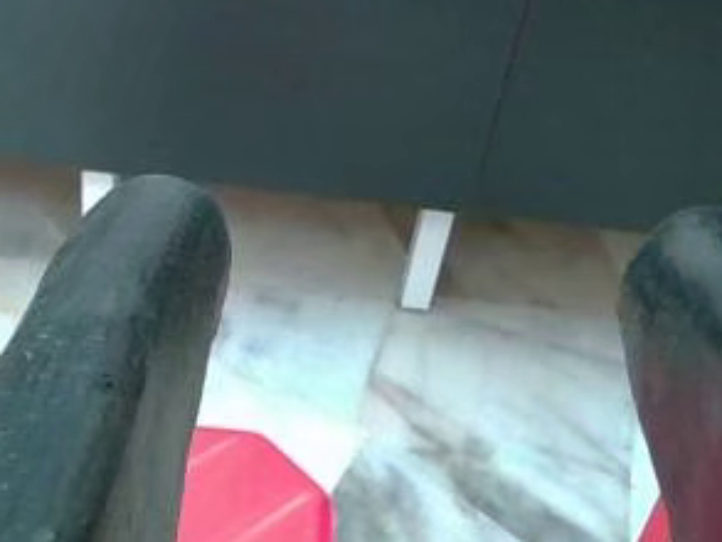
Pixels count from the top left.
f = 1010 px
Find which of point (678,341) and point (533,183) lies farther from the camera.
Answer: point (533,183)
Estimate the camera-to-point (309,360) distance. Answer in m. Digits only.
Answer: 1.144
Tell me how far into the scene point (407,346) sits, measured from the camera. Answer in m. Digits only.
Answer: 1.189
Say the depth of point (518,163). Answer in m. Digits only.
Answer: 1.015
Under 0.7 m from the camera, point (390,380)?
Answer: no
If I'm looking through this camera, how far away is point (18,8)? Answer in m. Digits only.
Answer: 0.898
